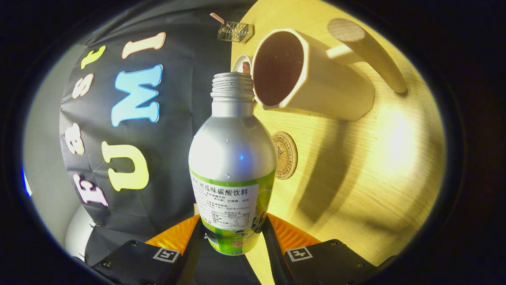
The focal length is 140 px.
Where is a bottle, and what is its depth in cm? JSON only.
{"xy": [232, 162], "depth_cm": 7.6}
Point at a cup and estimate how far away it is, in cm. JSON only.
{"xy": [309, 76], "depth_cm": 5.7}
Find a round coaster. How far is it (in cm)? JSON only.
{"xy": [286, 155], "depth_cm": 22.9}
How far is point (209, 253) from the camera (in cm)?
71.7
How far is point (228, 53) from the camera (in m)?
0.540
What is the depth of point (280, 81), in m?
0.118
